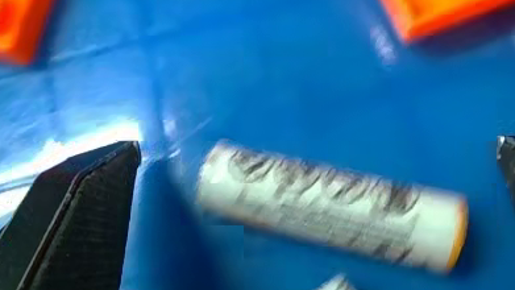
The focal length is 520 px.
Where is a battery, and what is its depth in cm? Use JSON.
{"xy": [368, 215], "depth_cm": 9.6}
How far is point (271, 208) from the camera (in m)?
0.10
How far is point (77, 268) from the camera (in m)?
0.07
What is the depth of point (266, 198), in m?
0.10
